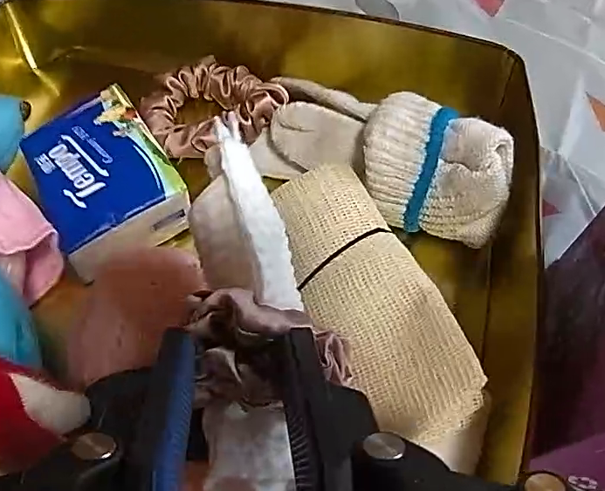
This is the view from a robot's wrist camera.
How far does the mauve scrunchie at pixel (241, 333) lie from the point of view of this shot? ~12.5 cm
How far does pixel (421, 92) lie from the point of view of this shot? ~23.8 cm
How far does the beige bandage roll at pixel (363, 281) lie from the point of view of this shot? ~15.8 cm
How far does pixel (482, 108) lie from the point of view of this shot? ~22.9 cm
